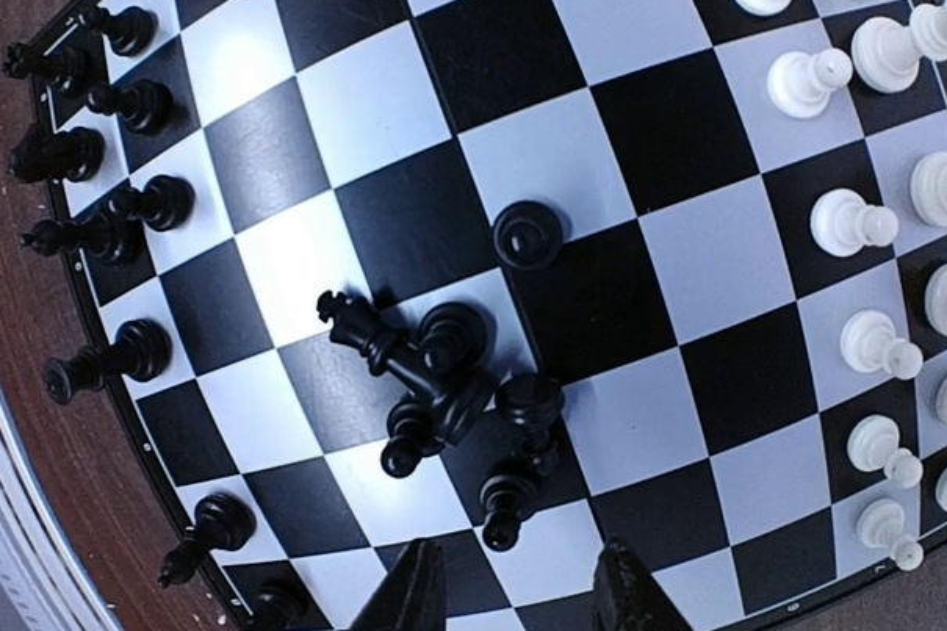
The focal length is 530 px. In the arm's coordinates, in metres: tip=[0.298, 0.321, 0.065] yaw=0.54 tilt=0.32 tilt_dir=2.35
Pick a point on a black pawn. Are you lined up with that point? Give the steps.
Black pawn: at (224, 526)
Where the gripper would land: (525, 500)
Error right in the picture ≈ -0.090 m
Error up in the picture ≈ -0.022 m
Picture right, in the arm's axes = (cos(yaw), sin(yaw)) = (cos(0.54), sin(0.54)) = (0.858, 0.514)
Picture up, in the arm's axes = (-sin(yaw), cos(yaw)) = (-0.514, 0.858)
Move = error right × picture right + error up × picture up = -0.090 × (0.858, 0.514) + (-0.022) × (-0.514, 0.858) = (-0.066, -0.065) m
Goal = tip + move = (0.298, 0.321) + (-0.066, -0.065) = (0.232, 0.256) m
Distance to move = √((-0.066)² + (-0.065)²) = 0.093 m
Lined up (within 0.02 m)? 0.093 ≥ 0.02, so no
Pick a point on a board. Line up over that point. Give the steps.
Board: at (387, 75)
Where the gripper would land: (525, 500)
Error right in the picture ≈ -0.031 m
Error up in the picture ≈ 0.099 m
Picture right, in the arm's axes = (cos(yaw), sin(yaw)) = (cos(0.54), sin(0.54)) = (0.858, 0.514)
Picture up, in the arm's axes = (-sin(yaw), cos(yaw)) = (-0.514, 0.858)
Move = error right × picture right + error up × picture up = -0.031 × (0.858, 0.514) + 0.099 × (-0.514, 0.858) = (-0.077, 0.069) m
Goal = tip + move = (0.298, 0.321) + (-0.077, 0.069) = (0.221, 0.390) m
Distance to move = √((-0.077)² + 0.069²) = 0.103 m
Lined up already (within 0.02 m)? 0.103 ≥ 0.02, so no
